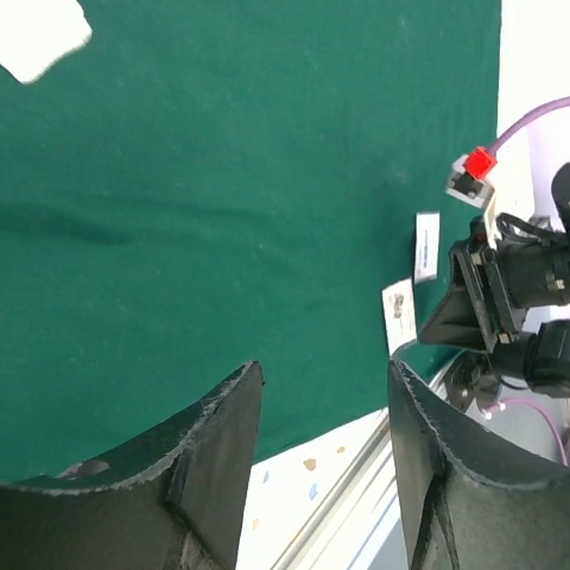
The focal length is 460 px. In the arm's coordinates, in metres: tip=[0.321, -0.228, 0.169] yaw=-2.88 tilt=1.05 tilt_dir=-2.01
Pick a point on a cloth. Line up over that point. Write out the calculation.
Cloth: at (191, 204)
Where the gripper would land: (119, 311)
Error right in the image ≈ 0.045 m
Error up in the image ≈ 0.059 m
Image right, in the arm's axes = (cos(yaw), sin(yaw)) = (cos(-2.88), sin(-2.88)) = (-0.966, -0.259)
Image up, in the arm's axes = (-sin(yaw), cos(yaw)) = (0.259, -0.966)
Move = error right * image right + error up * image up = 0.045 * (-0.966, -0.259) + 0.059 * (0.259, -0.966) = (-0.028, -0.069) m
Target = tip + move = (0.321, -0.228) + (-0.028, -0.069) = (0.293, -0.297) m
Distance to move = sqrt((-0.028)^2 + (-0.069)^2) = 0.074 m
Lined up before the move (within 0.02 m)? 0.074 >= 0.02, so no
